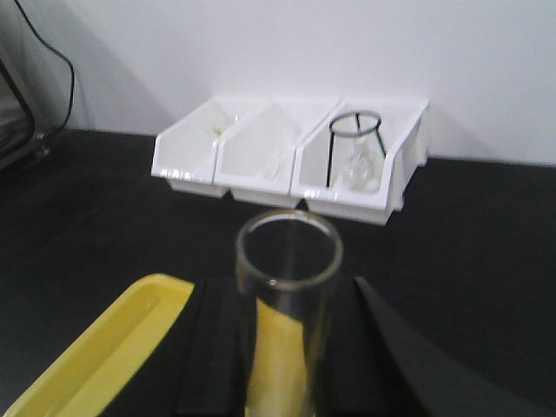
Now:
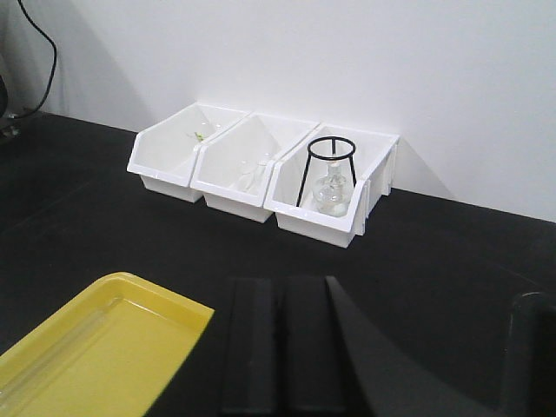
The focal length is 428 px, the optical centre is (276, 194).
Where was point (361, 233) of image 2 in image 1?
[399, 208]
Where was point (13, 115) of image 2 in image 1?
[42, 136]
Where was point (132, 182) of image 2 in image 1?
[158, 185]
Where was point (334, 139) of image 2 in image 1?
[356, 115]
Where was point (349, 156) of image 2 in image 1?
[375, 130]
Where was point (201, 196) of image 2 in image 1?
[228, 191]
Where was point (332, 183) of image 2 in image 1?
[361, 160]
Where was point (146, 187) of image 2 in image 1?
[172, 188]
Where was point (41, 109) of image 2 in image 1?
[67, 126]
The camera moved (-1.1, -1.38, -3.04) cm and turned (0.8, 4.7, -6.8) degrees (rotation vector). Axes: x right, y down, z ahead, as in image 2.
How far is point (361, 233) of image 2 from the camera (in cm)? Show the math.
In image 1: (399, 208)
Lens distortion: small
Without the rotation = (399, 208) rotated by (-0.8, -4.7, 6.8) degrees = (359, 226)
Disparity in y = 226 - 233 = -7 px, too small to triangulate
Depth: about 71.5 cm
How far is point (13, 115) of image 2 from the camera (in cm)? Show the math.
In image 1: (42, 136)
Lens distortion: small
Without the rotation = (42, 136) rotated by (-0.8, -4.7, 6.8) degrees = (4, 109)
Disparity in x = 4 - 13 = -9 px, too small to triangulate
Depth: about 118.8 cm
